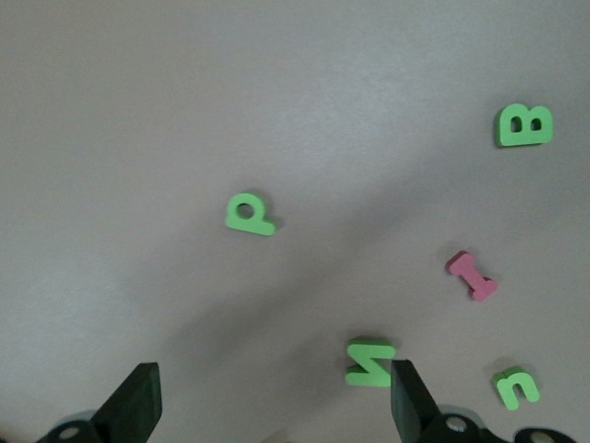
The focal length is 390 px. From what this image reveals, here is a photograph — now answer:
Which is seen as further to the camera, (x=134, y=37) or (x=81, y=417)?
(x=81, y=417)

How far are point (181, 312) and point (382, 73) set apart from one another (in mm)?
206

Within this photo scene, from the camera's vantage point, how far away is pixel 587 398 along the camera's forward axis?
0.261 meters

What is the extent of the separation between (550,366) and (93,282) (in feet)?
1.044

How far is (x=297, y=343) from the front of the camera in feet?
0.882

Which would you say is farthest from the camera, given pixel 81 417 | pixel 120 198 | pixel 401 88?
pixel 81 417

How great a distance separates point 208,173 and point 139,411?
159mm

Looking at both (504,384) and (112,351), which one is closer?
(504,384)

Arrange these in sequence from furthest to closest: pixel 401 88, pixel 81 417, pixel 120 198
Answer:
pixel 81 417 → pixel 120 198 → pixel 401 88

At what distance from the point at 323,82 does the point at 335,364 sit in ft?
0.615

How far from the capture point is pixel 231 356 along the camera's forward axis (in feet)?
0.895

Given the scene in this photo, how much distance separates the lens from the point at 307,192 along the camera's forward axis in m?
0.255

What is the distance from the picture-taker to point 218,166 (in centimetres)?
25.6

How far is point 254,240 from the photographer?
0.261 meters

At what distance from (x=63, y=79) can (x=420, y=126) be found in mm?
231

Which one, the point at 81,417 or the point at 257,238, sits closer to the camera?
the point at 257,238

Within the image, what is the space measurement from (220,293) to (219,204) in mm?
61

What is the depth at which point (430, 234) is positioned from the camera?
0.832ft

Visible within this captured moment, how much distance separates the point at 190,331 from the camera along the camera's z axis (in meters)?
0.272

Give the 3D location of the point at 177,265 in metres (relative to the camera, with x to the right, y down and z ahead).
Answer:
(-0.079, 0.030, 0.267)

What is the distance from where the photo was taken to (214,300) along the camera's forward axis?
0.268m

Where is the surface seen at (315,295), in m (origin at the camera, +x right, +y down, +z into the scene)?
(0.014, 0.050, 0.264)

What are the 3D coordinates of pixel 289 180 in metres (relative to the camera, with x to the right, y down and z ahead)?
(-0.004, -0.026, 0.255)
